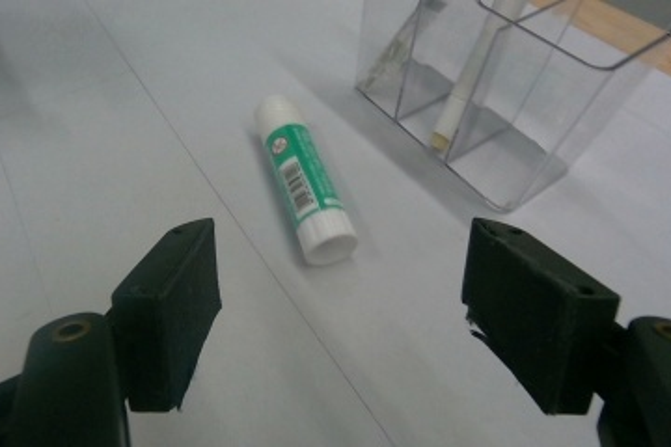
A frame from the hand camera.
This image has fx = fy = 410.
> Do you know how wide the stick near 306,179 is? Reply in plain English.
About 2.1 cm across.
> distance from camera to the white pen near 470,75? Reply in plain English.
The camera is 18.0 cm from the white pen near 470,75.
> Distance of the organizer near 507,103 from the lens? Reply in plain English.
That's 17.1 cm.
